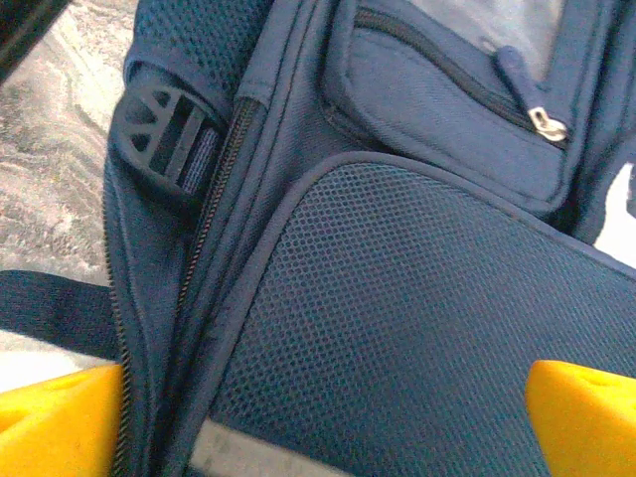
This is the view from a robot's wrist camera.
(1) After turning the printed photo 360 degrees, which side of the zipper track at (370, 19) is the buckle at (164, 133) on, left or right?
Solution: Left
(2) Does nudging the dark strap at (63, 312) toward the left edge of the picture mean closing in on the zipper track at (370, 19) sideways?
Solution: No
(3) Would it be wrong to deny that the dark strap at (63, 312) is to the right of the buckle at (164, 133), from the camera's perspective?
Solution: No
